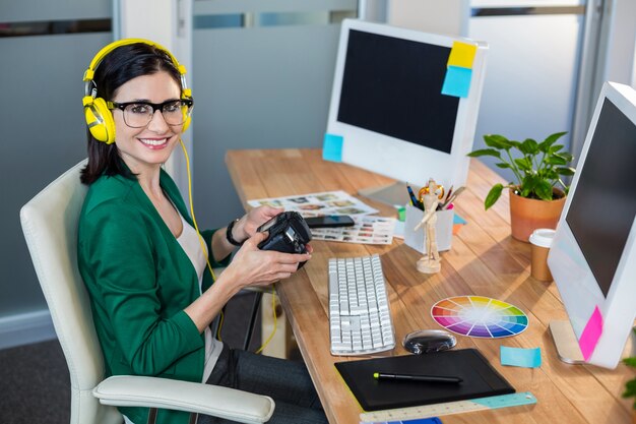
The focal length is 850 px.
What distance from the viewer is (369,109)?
7.86 feet

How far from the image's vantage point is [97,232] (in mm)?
1617

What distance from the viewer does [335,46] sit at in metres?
3.41

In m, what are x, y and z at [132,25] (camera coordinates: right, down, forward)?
(-0.66, -0.66, 3.00)

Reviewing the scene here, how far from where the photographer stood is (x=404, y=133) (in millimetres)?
2307

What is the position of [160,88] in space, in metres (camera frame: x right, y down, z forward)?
(-0.33, -0.25, 1.76)

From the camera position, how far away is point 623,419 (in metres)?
1.36

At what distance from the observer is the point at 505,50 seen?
147 inches

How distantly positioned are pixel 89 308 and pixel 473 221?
3.53 ft

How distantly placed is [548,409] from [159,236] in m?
0.81

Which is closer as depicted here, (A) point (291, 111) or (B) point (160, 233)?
(B) point (160, 233)

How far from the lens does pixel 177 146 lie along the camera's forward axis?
128 inches

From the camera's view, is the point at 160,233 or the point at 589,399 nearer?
the point at 589,399

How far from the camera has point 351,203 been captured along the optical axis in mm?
2395

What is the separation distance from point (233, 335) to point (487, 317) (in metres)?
1.62

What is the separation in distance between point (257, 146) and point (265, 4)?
1.85 feet

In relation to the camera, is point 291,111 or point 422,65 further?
point 291,111

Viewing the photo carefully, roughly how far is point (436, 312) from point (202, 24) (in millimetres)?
1836

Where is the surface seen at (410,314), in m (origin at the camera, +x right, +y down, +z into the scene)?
(0.19, 0.21, 1.73)

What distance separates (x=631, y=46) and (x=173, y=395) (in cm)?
301

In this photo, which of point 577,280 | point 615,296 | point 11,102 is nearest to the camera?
point 615,296

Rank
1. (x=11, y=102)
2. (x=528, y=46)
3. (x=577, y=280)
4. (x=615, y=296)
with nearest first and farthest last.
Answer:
1. (x=615, y=296)
2. (x=577, y=280)
3. (x=11, y=102)
4. (x=528, y=46)

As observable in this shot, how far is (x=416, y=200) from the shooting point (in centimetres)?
207
